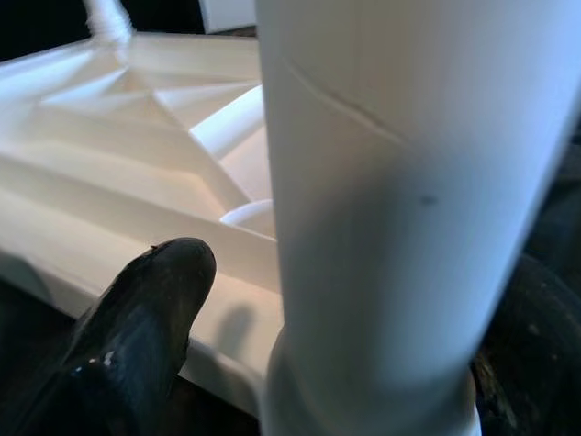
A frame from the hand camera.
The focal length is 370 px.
Of point 476,367 and point 32,275, the one with the larger depth is point 32,275.
The estimated depth of point 483,409 from the camera is 0.068 metres.
The depth at point 363,392 is 0.063 metres.
The picture puts point 405,372 at a depth of 0.060 metres.
In this image, the depth of point 96,229 is roughly 0.188 metres.
The z-distance from the camera to point 450,352 is 0.061 metres.
